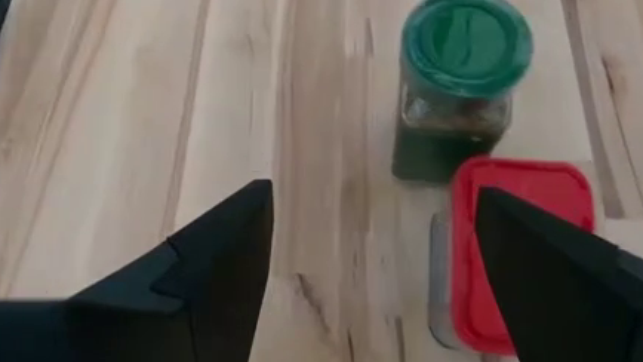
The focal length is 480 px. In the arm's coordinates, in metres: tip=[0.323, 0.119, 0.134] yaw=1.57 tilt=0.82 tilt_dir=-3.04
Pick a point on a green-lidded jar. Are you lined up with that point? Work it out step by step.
Green-lidded jar: at (467, 51)
Spot straight below the gripper: (383, 286)
Gap right in the image ≈ 0.032 m
Gap up in the image ≈ 0.064 m
Image right, in the arm's axes = (cos(yaw), sin(yaw)) = (cos(1.57), sin(1.57)) = (0.001, 1.000)
Image up, in the arm's axes = (-sin(yaw), cos(yaw)) = (-1.000, 0.001)
Move = gap right × image right + gap up × image up = 0.032 × (0.001, 1.000) + 0.064 × (-1.000, 0.001) = (-0.064, 0.032) m
Goal = tip + move = (0.323, 0.119) + (-0.064, 0.032) = (0.259, 0.151) m
Distance to move = √((-0.064)² + 0.032²) = 0.072 m
Lined up (within 0.02 m)? 0.072 ≥ 0.02, so no
